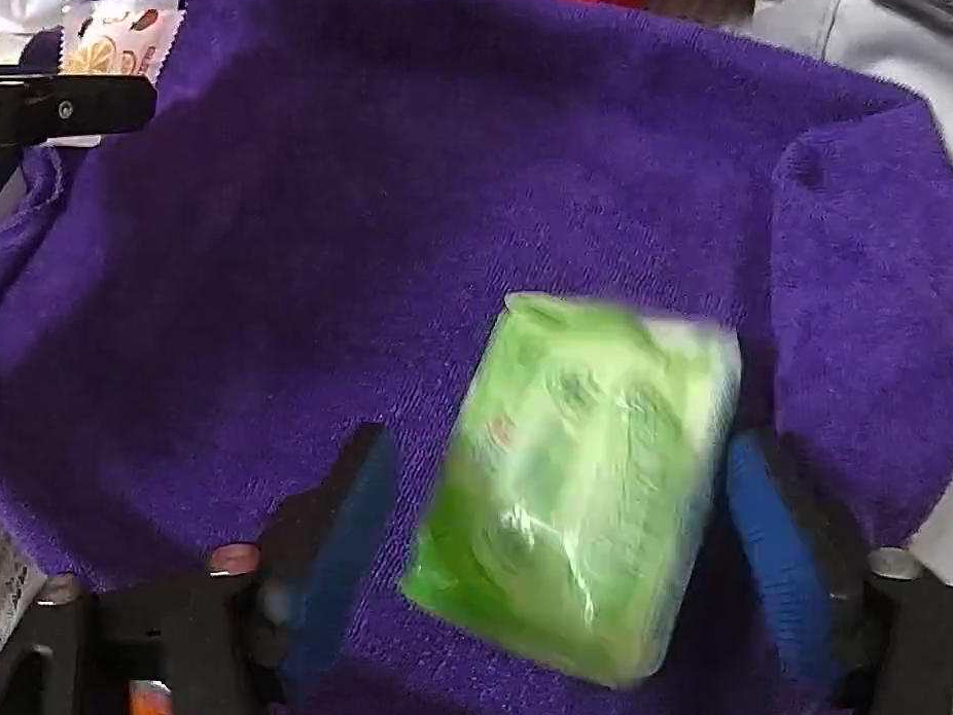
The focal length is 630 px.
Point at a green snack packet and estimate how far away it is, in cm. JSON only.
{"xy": [564, 523], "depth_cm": 11.3}
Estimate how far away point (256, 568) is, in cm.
6.8
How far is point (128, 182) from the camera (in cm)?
20.4
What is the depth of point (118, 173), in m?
0.207
